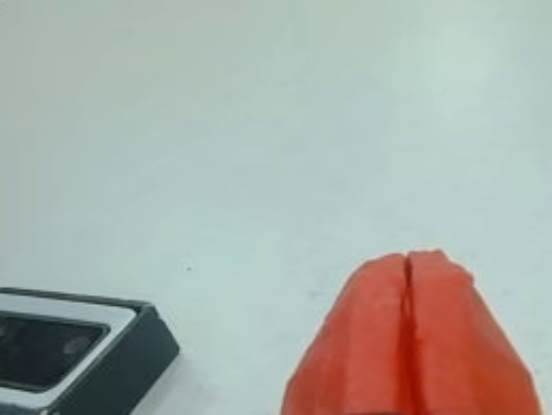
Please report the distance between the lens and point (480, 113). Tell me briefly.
From the viewpoint of this photo, point (480, 113) is 29.6 cm away.
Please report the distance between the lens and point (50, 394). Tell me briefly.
From the viewpoint of this photo, point (50, 394) is 17.9 cm away.
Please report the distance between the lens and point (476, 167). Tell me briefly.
From the viewpoint of this photo, point (476, 167) is 25.4 cm away.
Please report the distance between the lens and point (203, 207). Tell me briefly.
From the viewpoint of this photo, point (203, 207) is 29.9 cm away.
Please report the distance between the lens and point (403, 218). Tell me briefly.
From the viewpoint of this photo, point (403, 218) is 23.9 cm away.
